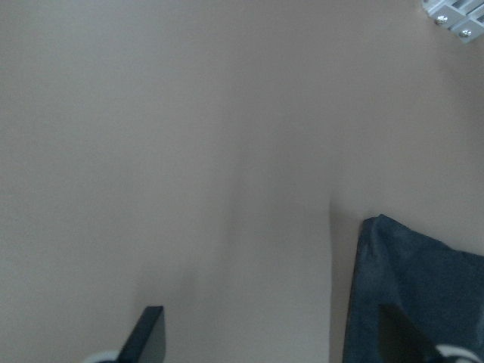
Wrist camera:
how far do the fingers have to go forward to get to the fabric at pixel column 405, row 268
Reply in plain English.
9.9 cm ahead.
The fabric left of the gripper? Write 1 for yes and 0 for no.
0
